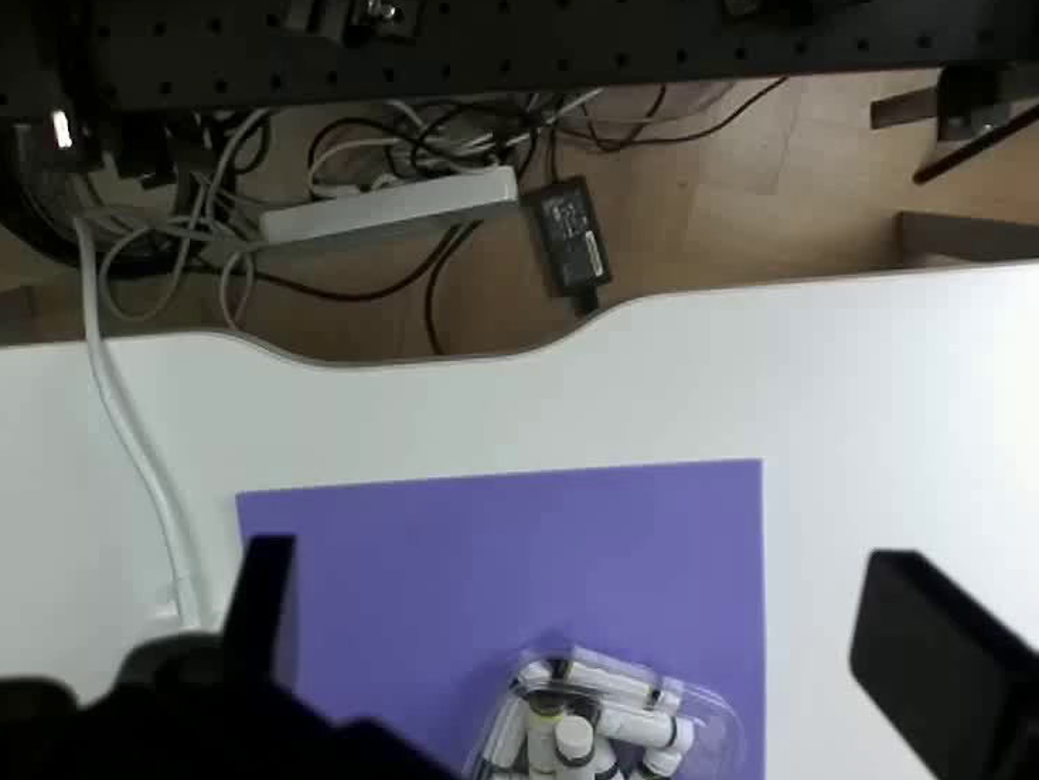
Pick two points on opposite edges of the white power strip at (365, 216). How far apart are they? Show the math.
Physical span ≈ 30.8 cm
Edges: (264, 237), (517, 187)
Apparent span = √((517 − 264)² + (237 − 187)²) = 258 px
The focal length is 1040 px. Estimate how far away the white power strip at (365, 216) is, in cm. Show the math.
Distance = focal length × physical span / apparent span = 1040 × 30.8 / 258 = 124.2 cm
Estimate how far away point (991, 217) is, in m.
1.29
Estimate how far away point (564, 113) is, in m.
1.27
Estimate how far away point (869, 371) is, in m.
0.61
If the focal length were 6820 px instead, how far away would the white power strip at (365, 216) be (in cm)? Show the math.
Distance = focal length × physical span / apparent span = 6820 × 30.8 / 258 = 814.2 cm
